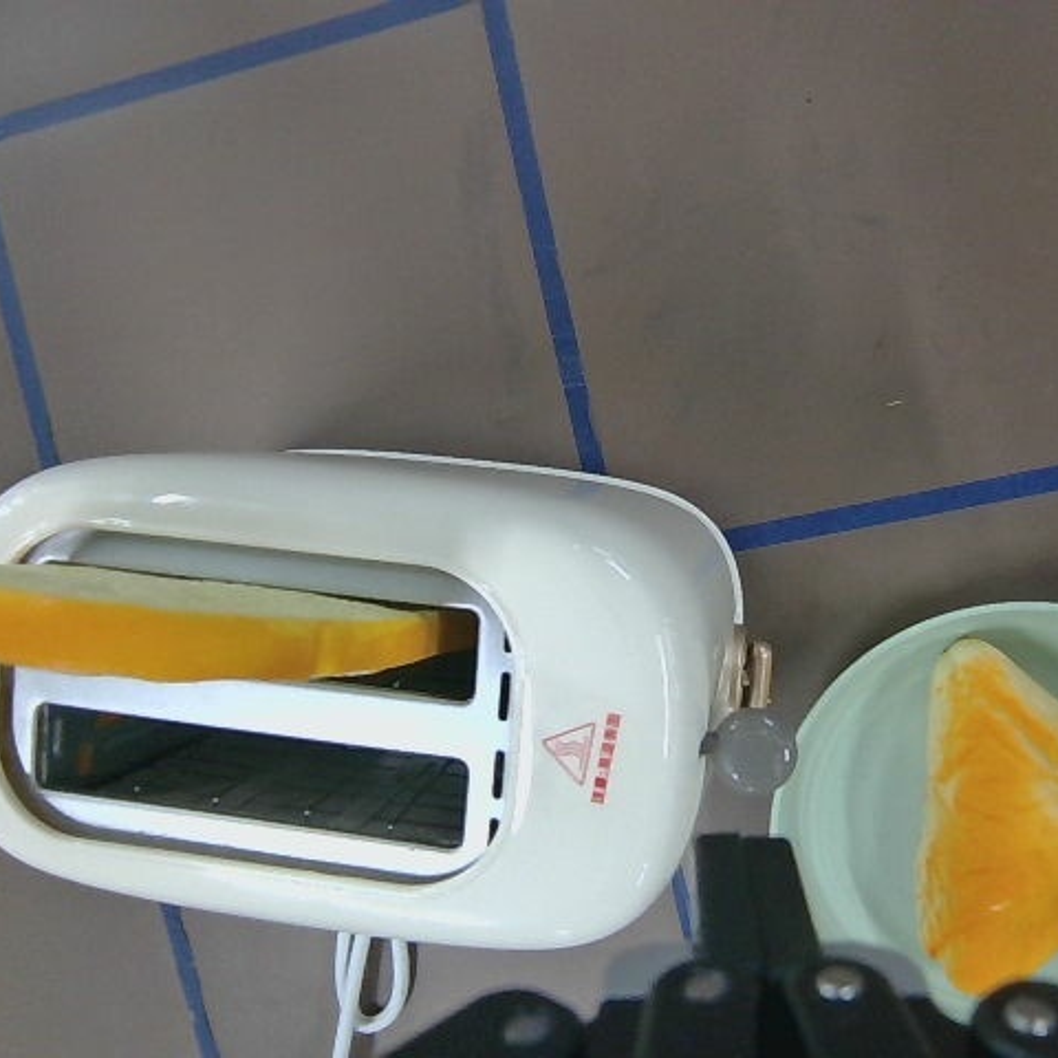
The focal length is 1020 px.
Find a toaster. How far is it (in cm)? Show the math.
Pixel: (497, 794)
Edge pixels: (337, 928), (380, 454)
Apparent span = √((380 − 337)² + (928 − 454)²) = 476 px
True span ≈ 13.6 cm
Distance = focal length × true span / apparent span = 1020 × 13.6 / 476 = 29.1 cm
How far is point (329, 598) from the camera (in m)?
0.28
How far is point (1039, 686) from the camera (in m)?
0.40
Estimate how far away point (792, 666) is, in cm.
43.0
